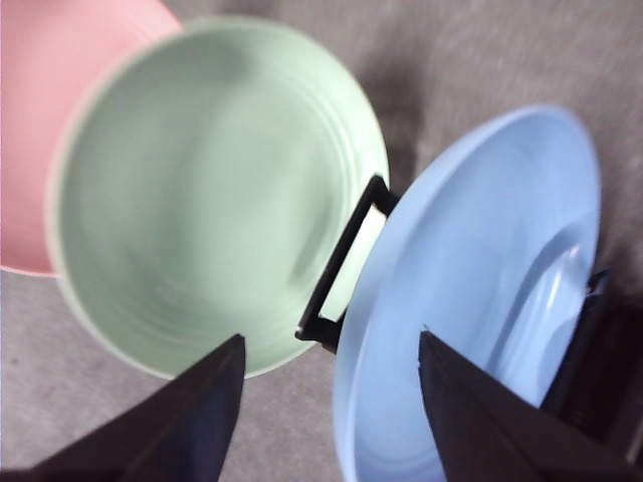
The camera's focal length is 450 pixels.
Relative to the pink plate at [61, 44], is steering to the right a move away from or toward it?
away from
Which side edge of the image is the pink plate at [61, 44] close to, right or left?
left
